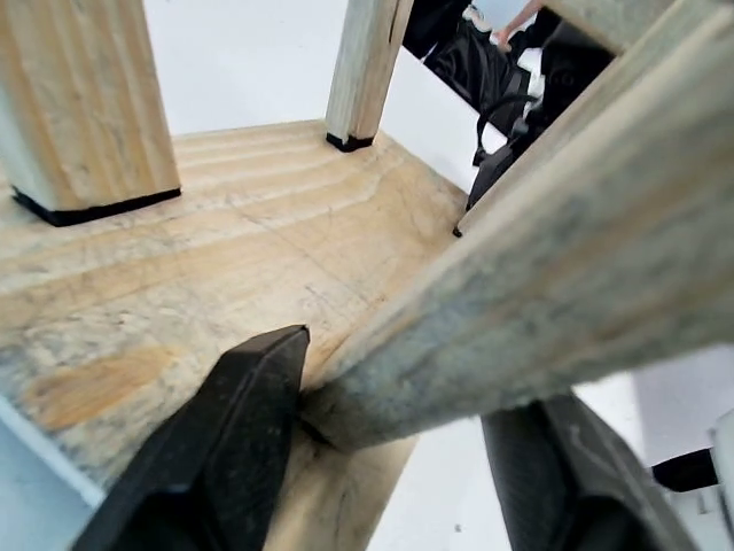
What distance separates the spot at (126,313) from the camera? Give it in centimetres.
8.9 cm

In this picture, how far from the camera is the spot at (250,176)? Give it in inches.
5.7 in

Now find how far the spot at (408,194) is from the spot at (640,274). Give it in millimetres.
178 mm

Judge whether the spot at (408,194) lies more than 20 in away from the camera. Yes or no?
no

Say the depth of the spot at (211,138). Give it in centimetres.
15.4 cm

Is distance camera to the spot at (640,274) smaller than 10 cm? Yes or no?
yes

